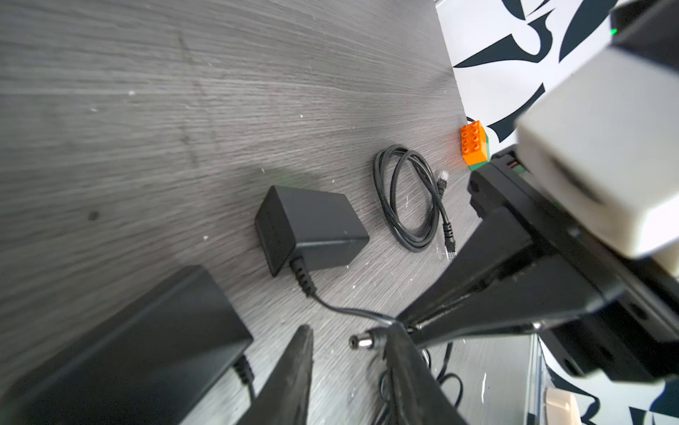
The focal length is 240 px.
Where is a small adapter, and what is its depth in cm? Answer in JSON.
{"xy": [307, 223], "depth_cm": 11.2}
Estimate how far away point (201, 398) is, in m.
0.08
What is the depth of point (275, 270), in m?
0.11
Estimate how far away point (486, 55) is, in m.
0.49
